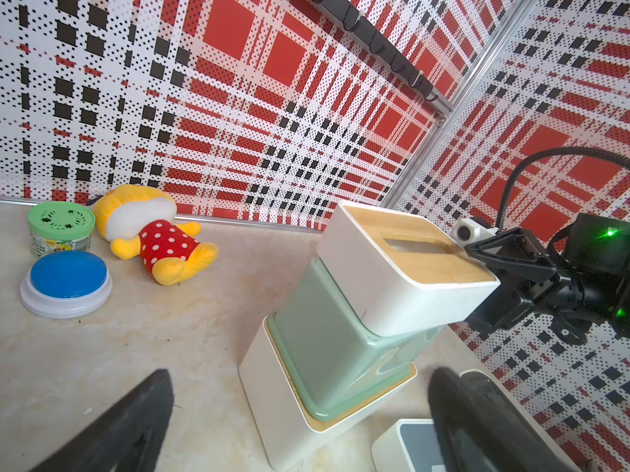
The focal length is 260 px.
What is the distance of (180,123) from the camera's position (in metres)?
0.485

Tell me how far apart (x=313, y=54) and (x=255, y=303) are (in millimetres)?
469

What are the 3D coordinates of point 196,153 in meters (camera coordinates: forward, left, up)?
(0.536, 0.246, 0.160)

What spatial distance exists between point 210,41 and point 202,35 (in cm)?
1.5

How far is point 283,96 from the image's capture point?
55.5 cm

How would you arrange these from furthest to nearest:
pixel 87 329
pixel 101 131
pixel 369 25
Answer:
1. pixel 369 25
2. pixel 101 131
3. pixel 87 329

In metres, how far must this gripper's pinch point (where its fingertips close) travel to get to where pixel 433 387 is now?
0.046

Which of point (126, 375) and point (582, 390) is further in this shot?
point (582, 390)

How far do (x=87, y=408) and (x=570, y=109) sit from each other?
1.023 m

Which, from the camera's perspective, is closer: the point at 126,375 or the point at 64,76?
the point at 126,375

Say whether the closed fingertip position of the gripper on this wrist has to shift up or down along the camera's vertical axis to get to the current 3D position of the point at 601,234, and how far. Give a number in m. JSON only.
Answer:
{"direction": "up", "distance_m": 0.052}

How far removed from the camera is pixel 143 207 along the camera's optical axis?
1.301 ft

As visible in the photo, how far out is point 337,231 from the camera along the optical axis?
252 millimetres

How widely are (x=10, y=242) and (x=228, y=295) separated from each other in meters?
0.299

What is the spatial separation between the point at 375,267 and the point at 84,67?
0.483m

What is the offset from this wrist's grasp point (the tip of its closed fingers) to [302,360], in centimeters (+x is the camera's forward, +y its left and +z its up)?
(18.0, 0.8, -7.2)

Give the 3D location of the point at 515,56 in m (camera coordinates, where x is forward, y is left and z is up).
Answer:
(0.741, -0.537, 0.454)

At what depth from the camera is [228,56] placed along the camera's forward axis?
45.3cm

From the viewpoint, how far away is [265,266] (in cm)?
56.2

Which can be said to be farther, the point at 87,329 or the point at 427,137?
the point at 427,137

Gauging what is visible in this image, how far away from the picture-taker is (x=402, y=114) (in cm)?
76.3

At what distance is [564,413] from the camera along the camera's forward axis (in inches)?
25.27

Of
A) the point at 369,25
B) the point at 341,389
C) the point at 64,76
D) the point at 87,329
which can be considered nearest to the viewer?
the point at 341,389

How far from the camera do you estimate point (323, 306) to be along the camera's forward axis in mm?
260

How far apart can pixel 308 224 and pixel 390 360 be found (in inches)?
23.39

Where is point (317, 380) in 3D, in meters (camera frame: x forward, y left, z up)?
(0.260, -0.002, -0.132)

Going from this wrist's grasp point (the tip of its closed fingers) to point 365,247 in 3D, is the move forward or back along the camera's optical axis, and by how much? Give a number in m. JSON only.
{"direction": "forward", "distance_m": 0.132}
